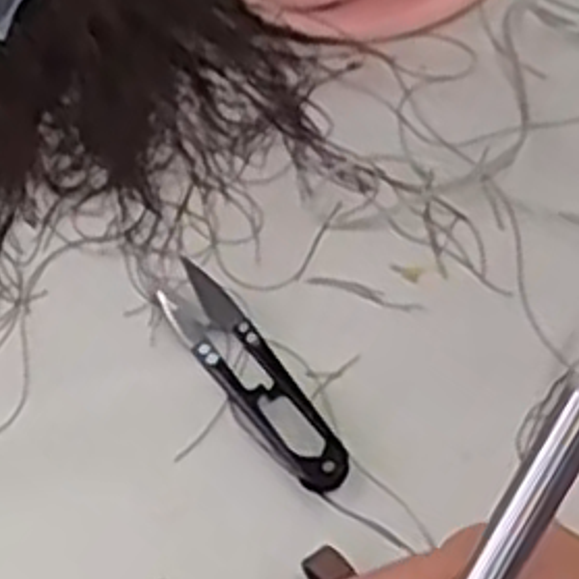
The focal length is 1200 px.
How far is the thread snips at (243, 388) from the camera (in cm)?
40.9
